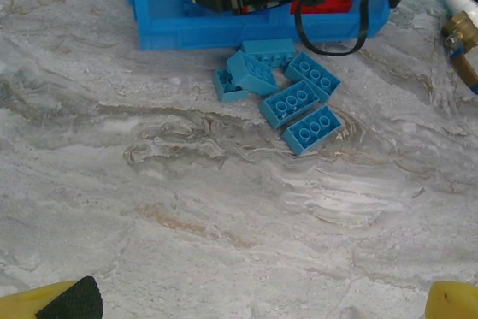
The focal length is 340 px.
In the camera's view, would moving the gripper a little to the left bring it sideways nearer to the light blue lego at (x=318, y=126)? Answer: No
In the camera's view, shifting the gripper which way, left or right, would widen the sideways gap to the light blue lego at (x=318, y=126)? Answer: Left
